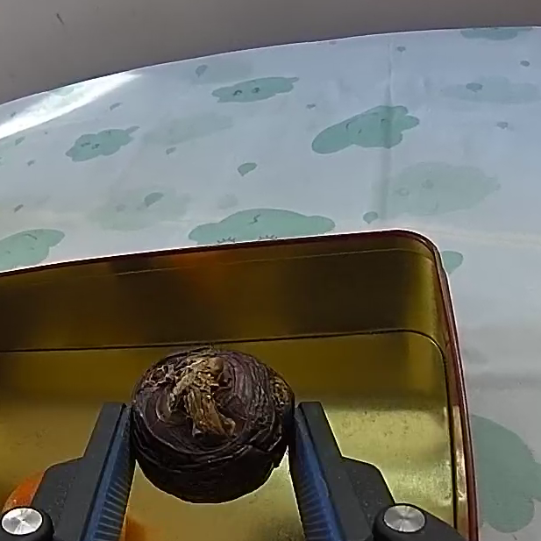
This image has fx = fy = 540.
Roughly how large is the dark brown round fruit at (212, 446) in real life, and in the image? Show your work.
Physical size ≈ 3.4 cm
Edge pixels: (212, 348), (212, 503)
Size in the image = 503 − 348 = 155 px
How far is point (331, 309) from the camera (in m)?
0.185
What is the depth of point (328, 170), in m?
0.281
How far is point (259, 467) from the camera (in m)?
0.106
